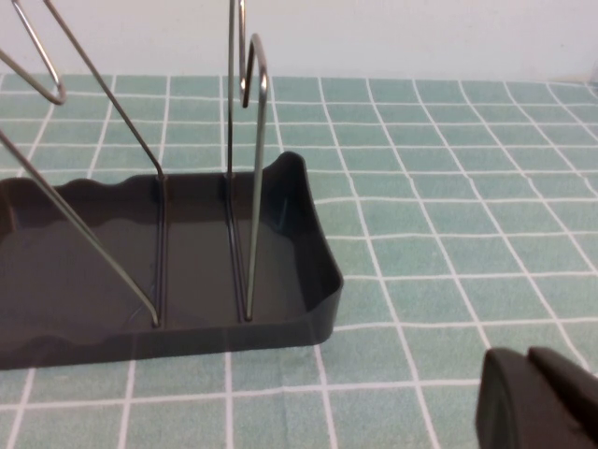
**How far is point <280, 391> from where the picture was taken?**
About 0.309 m

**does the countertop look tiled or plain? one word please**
tiled

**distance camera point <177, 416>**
About 0.291 m

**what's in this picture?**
a dark tray with metal wire loops standing in it sits on a green tiled surface with pale grout lines, and part of a dark object shows in the bottom right corner.

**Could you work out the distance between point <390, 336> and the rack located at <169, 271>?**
About 0.146 m

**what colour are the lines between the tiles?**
white or off-white

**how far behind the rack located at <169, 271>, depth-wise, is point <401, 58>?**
About 0.239 m

